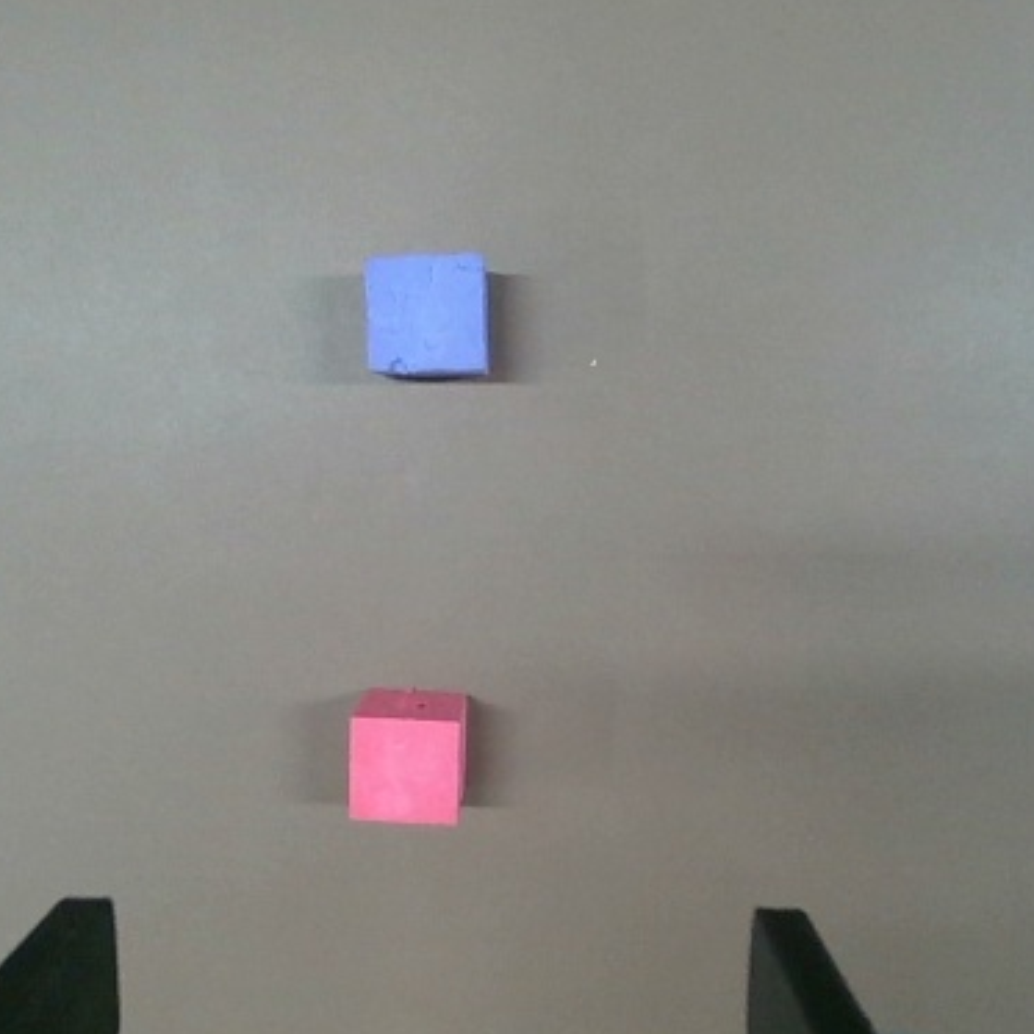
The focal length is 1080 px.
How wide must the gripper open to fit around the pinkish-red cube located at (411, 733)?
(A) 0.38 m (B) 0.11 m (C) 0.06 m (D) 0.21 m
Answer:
(C)
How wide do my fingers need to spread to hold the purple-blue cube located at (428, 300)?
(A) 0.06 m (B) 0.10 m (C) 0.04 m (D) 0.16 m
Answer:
(A)
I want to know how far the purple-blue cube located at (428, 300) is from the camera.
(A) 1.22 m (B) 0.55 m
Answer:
(B)
